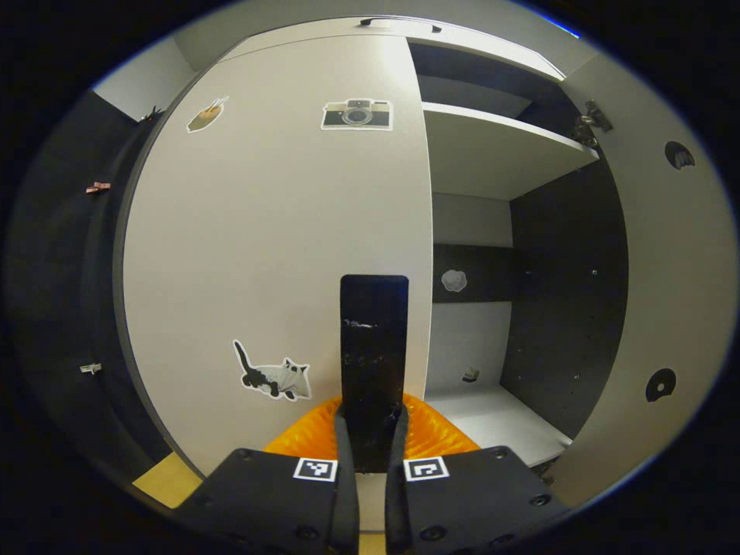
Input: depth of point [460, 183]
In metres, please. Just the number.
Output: 0.37
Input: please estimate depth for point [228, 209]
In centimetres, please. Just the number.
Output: 14
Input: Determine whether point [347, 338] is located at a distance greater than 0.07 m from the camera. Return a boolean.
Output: True
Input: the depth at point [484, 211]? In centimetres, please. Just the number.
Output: 44
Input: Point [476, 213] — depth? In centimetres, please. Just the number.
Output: 44
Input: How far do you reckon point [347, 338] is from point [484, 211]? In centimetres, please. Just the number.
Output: 44
